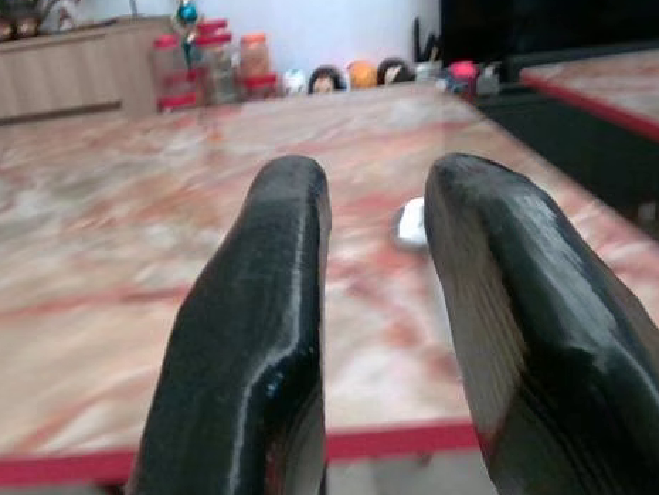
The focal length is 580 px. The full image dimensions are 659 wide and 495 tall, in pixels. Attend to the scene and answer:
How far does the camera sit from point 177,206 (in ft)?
1.87

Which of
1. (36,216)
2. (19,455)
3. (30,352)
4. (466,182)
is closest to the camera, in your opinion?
(466,182)

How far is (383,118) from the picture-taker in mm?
882

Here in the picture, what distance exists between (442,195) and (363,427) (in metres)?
0.19

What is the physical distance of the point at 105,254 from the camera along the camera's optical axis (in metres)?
0.47

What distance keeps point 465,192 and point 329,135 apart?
74.0 centimetres

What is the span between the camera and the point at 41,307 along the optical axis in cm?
39.6

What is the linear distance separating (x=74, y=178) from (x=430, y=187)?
0.71 meters

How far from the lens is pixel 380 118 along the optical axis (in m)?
0.88

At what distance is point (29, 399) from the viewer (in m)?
0.30

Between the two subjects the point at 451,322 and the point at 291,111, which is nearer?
the point at 451,322

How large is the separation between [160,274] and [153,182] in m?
0.27

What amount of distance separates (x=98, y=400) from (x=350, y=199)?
12.39 inches

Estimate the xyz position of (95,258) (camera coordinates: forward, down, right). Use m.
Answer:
(0.466, 0.009, -0.193)

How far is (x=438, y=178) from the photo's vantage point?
0.09 meters

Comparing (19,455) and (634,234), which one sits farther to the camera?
(634,234)

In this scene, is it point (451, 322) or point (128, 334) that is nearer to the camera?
point (451, 322)

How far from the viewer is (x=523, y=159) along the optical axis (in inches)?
24.01

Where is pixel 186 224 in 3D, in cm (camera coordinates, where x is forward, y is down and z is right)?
(52.0, -2.2, -13.1)

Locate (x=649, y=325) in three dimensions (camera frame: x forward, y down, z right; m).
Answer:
(0.068, 0.009, 0.037)

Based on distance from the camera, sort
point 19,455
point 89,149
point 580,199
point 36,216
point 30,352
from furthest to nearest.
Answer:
point 89,149 > point 36,216 > point 580,199 > point 30,352 > point 19,455

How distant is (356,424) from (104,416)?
0.12 meters

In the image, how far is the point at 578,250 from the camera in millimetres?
68
